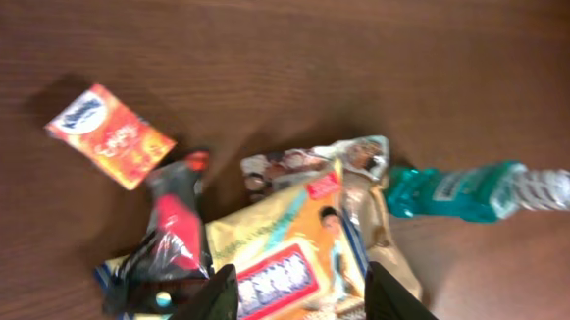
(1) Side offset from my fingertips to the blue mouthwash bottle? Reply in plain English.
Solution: Estimate: 15.6 centimeters right.
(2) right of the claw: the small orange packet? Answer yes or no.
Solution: No.
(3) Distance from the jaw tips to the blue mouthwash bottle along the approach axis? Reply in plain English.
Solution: Approximately 16.9 centimeters.
